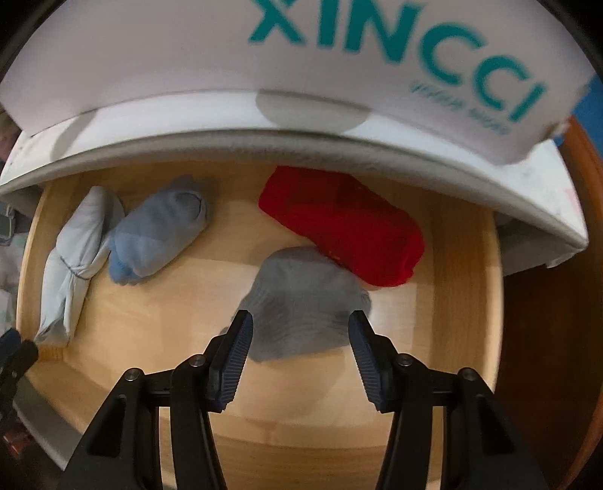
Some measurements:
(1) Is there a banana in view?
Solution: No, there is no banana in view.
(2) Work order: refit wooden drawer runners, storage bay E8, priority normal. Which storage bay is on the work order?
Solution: Bay E8
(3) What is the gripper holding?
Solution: The gripper isn't holding anything.
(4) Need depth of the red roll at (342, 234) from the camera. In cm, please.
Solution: 15.2
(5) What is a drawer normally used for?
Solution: Storing things
